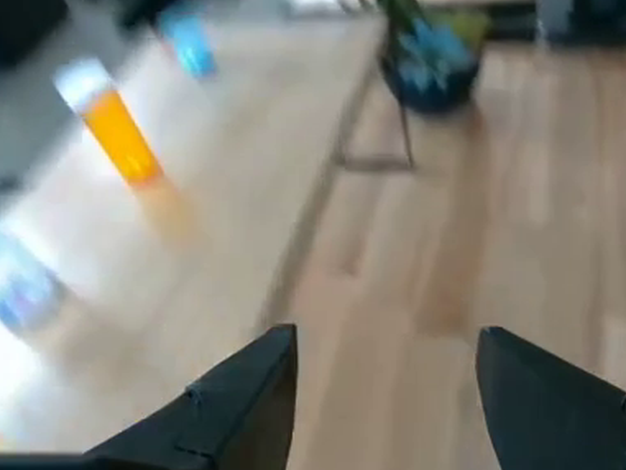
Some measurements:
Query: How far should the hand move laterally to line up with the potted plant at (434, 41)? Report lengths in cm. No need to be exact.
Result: right 6
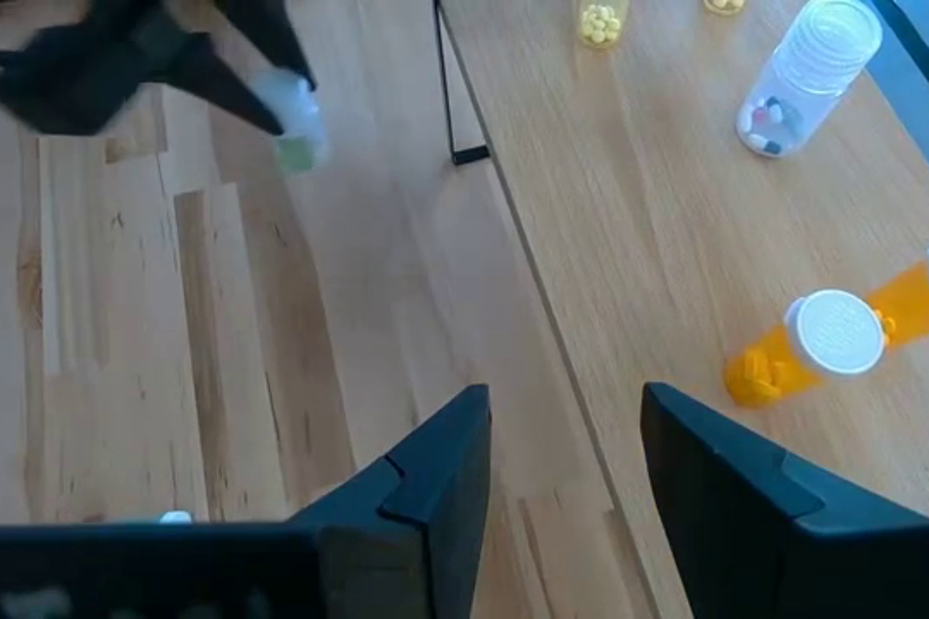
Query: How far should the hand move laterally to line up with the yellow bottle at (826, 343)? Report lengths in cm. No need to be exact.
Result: right 8
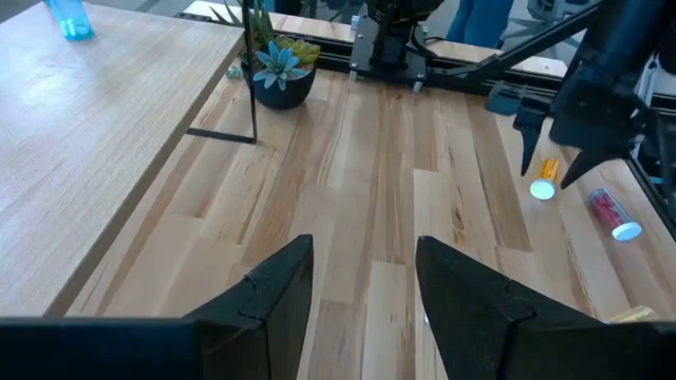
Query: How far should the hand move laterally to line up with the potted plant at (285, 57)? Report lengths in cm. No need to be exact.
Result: left 8
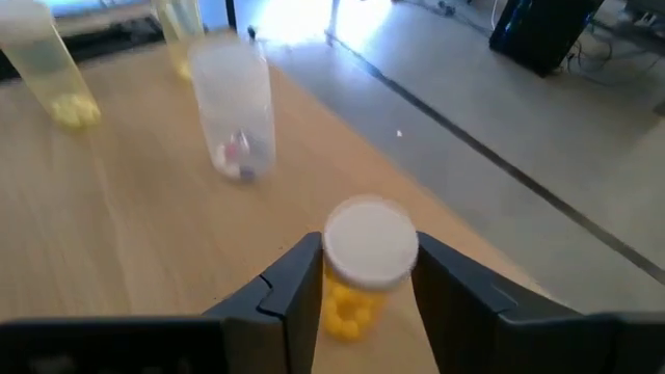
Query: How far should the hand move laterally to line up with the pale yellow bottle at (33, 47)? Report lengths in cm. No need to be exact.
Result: left 15
